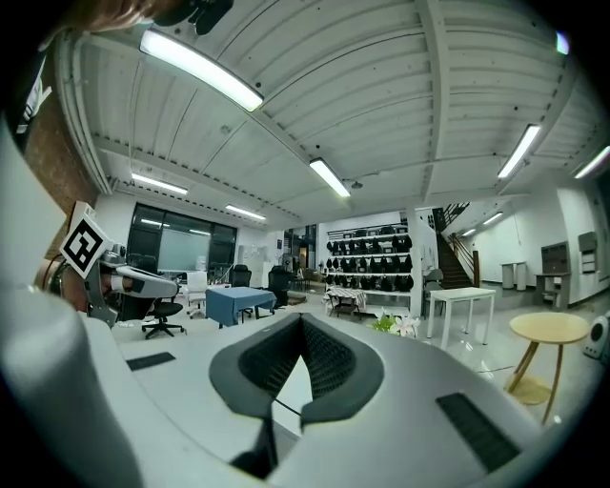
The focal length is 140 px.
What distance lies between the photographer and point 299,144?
75.74 inches

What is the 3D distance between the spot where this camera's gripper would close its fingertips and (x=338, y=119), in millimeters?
2136

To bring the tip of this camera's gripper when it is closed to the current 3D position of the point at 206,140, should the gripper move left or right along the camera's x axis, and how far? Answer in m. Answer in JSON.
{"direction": "left", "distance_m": 1.486}

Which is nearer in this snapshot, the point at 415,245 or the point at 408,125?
the point at 408,125

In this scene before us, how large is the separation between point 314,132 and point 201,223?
4.658 m

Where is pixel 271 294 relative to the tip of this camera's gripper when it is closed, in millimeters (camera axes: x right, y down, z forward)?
(-484, 742, 2000)

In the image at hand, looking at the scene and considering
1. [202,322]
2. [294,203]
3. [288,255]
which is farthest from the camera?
[288,255]

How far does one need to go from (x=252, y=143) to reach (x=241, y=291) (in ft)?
7.391

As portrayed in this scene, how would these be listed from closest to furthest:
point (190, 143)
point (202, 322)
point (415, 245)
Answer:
1. point (190, 143)
2. point (202, 322)
3. point (415, 245)

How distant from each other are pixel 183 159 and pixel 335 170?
2.874 m

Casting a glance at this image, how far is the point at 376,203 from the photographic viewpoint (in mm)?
3570

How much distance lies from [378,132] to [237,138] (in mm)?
2019

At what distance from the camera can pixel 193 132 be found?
1.501 metres

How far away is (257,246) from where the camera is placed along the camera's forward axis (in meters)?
5.489

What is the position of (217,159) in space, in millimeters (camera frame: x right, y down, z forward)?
(-1535, -1486, 2160)

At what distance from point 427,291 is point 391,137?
322.5 centimetres

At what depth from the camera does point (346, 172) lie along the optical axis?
8.260 ft

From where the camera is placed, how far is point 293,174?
8.840 ft

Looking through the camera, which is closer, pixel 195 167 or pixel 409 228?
pixel 195 167

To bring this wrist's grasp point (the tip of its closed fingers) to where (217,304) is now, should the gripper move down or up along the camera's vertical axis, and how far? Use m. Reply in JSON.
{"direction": "down", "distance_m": 0.770}

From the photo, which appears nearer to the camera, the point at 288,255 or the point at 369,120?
the point at 369,120

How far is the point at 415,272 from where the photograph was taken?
272.2 cm

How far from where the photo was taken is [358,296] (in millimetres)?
2533

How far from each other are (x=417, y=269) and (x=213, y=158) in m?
4.710

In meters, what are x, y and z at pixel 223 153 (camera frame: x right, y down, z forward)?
(-1.355, -1.504, 2.042)

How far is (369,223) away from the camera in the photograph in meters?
6.570

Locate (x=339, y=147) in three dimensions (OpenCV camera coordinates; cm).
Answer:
(55.8, -145.0, 193.0)
